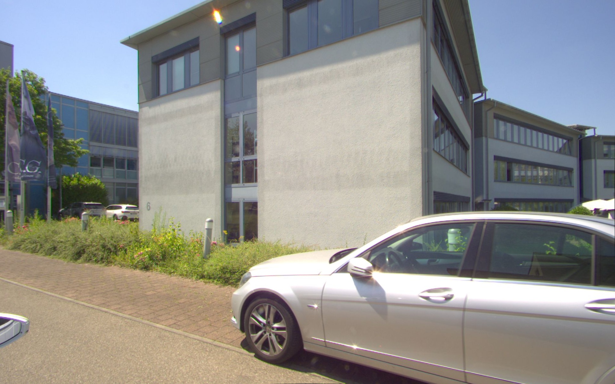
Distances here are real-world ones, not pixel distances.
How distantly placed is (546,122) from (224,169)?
101 ft

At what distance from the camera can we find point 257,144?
13.6 m

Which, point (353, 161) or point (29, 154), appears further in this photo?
point (29, 154)

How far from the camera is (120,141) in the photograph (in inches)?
1385

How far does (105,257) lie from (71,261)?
911mm

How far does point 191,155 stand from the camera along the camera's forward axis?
13392mm

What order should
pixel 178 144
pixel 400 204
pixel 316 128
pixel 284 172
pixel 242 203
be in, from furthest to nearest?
pixel 178 144, pixel 242 203, pixel 284 172, pixel 316 128, pixel 400 204

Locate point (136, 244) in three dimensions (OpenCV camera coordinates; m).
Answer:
(-3.84, 1.01, 7.05)

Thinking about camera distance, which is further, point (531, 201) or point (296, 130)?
point (531, 201)

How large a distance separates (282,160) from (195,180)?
458 centimetres

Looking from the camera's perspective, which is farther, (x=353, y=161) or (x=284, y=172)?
(x=284, y=172)

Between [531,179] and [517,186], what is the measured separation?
3.55 m

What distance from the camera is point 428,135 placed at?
28.3 feet

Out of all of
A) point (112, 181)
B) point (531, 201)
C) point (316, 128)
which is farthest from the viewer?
point (112, 181)

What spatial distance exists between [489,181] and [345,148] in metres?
18.7

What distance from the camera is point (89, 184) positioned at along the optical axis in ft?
94.7

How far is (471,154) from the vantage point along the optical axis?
2044cm

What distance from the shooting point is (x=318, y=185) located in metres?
10.1

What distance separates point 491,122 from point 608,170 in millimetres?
23794

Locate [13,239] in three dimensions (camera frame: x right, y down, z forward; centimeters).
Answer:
(-931, 126, 993)

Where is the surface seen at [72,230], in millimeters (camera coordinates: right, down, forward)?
(-6395, 843, 8548)

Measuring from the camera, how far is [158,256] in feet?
23.6

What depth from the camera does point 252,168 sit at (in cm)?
1285
